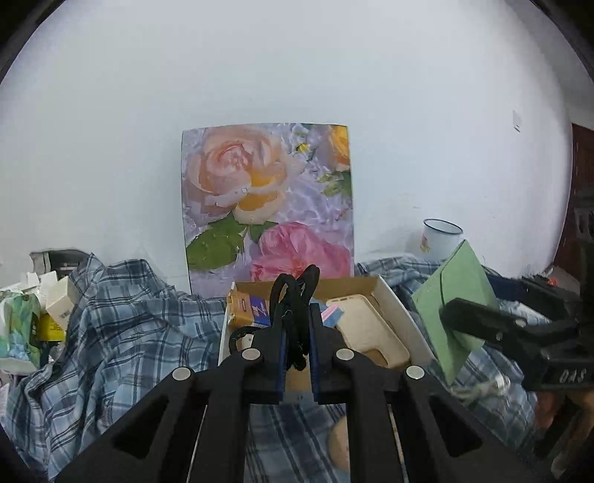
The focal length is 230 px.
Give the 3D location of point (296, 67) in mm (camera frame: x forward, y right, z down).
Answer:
(345, -1, -363)

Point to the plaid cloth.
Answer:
(130,327)

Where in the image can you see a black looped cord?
(295, 297)

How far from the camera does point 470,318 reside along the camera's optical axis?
0.09 metres

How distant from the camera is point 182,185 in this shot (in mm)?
336

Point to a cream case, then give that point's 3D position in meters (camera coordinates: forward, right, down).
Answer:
[368,323], at (0.315, 0.106, 0.109)

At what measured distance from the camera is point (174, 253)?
42.6 centimetres

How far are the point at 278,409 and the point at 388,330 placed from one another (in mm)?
190

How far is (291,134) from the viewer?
0.36 meters

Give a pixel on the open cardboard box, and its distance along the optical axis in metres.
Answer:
[394,297], 0.315 metres

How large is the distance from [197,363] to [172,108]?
426 mm

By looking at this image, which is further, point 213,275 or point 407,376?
point 213,275

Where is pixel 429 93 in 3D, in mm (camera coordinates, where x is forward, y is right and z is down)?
(429, 360, -425)

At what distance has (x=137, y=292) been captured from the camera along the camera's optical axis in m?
0.31

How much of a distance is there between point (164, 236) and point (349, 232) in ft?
1.19

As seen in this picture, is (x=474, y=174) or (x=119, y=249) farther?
(x=474, y=174)

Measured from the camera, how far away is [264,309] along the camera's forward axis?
11.59 inches

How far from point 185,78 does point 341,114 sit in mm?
324

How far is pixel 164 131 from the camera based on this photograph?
329 mm

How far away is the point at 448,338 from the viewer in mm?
107

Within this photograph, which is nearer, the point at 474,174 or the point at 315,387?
the point at 315,387
